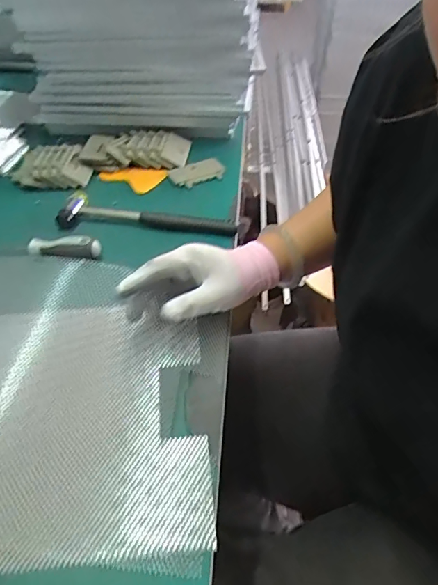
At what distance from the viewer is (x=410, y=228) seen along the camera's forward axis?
0.862 ft

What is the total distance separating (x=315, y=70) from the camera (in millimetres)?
1622

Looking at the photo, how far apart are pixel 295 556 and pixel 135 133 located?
63.8 centimetres

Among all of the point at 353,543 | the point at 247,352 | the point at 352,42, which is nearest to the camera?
the point at 353,543

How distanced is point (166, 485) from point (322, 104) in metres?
1.468

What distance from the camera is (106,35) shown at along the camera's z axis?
62.1 centimetres

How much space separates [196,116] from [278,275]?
1.202 feet

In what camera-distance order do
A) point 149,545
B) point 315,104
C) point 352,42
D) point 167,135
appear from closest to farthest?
point 149,545
point 167,135
point 315,104
point 352,42

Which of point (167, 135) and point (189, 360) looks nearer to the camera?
point (189, 360)

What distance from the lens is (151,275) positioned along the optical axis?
40.6 cm

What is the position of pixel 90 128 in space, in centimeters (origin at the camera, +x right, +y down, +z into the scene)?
(-22.2, -28.3, 73.1)

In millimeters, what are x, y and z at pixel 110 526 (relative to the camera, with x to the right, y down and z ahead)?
(-83, 178, 323)

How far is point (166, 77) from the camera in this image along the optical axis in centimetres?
64.2

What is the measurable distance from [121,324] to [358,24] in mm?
1396

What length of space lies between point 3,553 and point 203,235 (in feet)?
1.286

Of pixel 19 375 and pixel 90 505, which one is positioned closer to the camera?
pixel 90 505

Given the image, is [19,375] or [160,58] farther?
[160,58]

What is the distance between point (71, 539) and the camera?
0.316 meters

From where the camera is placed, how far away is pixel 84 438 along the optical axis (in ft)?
1.236

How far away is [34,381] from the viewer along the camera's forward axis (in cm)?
41.2

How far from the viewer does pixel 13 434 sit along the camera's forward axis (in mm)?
375

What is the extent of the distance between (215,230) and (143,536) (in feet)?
1.203

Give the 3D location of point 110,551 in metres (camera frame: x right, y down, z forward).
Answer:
(-0.079, 0.189, 0.308)
